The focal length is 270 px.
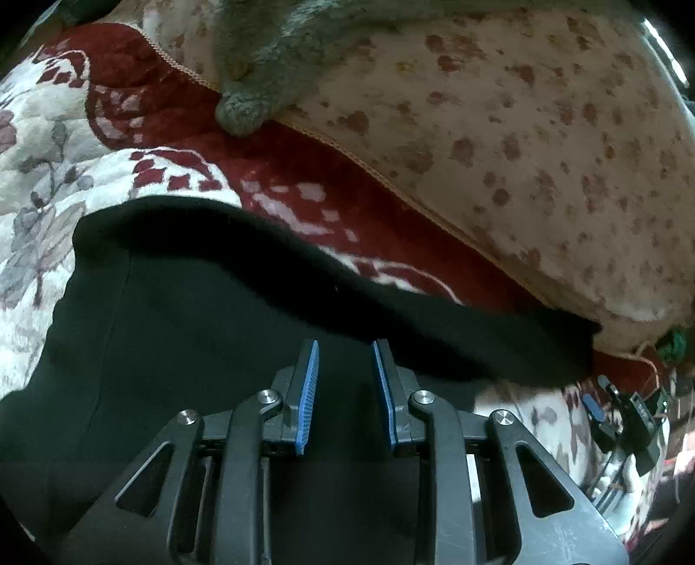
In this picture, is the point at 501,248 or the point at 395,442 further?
the point at 501,248

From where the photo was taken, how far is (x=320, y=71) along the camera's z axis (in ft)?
0.67

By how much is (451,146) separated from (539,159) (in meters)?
0.12

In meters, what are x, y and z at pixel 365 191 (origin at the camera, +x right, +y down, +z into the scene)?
(0.022, -0.093, 0.256)

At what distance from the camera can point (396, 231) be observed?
0.25 meters

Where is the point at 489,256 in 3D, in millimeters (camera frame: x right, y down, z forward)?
(176, -34, 288)

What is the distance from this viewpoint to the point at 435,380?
15.5cm

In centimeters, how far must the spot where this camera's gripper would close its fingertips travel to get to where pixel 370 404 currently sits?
3.3

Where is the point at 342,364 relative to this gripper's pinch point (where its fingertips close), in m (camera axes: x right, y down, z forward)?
(-0.001, 0.008, 0.010)

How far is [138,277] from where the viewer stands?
12.1cm

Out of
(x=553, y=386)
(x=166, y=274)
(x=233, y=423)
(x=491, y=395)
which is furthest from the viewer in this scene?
(x=553, y=386)

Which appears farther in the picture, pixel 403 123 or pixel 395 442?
pixel 403 123

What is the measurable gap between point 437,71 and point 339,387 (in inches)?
11.86

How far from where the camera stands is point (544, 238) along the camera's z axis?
25.8cm

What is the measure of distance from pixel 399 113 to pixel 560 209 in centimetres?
22.6

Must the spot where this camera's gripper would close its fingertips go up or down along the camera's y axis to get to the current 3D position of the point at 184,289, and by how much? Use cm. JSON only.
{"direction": "up", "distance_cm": 3.2}

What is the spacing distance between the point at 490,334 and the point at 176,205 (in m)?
0.23

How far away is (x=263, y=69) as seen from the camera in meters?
0.19

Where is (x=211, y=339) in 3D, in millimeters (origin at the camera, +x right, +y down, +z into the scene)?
(-67, 28, 121)

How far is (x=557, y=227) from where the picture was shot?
0.818 ft

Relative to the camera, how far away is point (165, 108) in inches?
7.98

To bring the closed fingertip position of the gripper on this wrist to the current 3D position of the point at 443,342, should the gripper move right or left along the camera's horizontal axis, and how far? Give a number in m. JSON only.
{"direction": "right", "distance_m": 0.059}

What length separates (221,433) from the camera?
0.07 m

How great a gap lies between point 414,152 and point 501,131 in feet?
0.35

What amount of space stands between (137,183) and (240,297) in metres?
0.16

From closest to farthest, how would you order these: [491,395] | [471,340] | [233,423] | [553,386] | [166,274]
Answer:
1. [233,423]
2. [166,274]
3. [471,340]
4. [491,395]
5. [553,386]

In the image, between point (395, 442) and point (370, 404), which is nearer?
point (395, 442)
